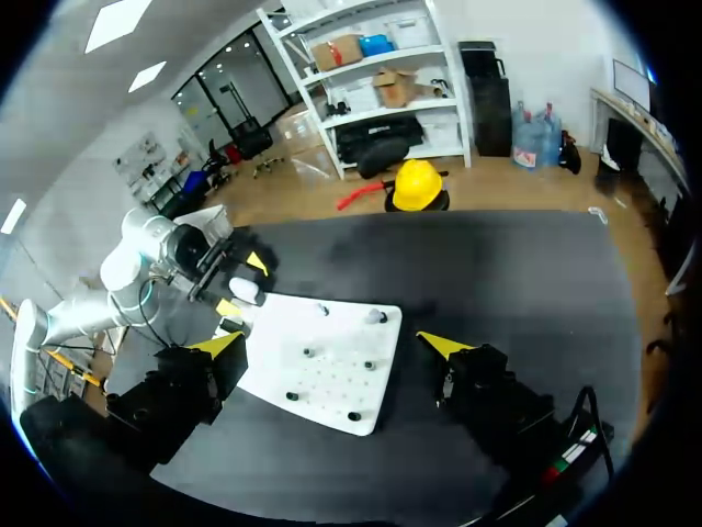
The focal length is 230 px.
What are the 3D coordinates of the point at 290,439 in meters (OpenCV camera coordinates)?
(-0.057, 0.220, 0.210)

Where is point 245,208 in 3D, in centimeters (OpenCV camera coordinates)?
(-108.4, -55.9, 252.8)

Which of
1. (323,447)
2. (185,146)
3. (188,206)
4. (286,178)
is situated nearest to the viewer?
(323,447)

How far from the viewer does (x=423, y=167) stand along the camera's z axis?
93.6 cm

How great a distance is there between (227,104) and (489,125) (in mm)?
4190

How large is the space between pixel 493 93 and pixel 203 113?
4.602 metres

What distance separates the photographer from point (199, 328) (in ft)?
1.280

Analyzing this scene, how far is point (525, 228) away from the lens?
10.71 inches

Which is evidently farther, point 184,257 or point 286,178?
point 286,178

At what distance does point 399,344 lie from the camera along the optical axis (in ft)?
0.823

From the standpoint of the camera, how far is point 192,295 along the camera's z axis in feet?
1.026

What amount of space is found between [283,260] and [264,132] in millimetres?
3035

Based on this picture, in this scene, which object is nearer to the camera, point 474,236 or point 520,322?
point 520,322

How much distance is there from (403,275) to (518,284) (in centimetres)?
16.4

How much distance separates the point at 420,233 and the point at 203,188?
3734 mm

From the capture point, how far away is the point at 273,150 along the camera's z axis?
3561 millimetres

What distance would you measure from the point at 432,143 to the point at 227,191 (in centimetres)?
297.8

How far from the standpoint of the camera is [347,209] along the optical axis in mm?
1781

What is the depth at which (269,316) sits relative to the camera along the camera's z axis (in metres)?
0.342

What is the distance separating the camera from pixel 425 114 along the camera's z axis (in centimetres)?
155.0

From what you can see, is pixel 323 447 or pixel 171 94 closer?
pixel 323 447

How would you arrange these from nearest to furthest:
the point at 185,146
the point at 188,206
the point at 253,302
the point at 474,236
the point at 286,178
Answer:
the point at 474,236
the point at 253,302
the point at 286,178
the point at 188,206
the point at 185,146

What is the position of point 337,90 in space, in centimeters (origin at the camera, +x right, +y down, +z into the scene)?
(-0.7, -150.7, 173.1)
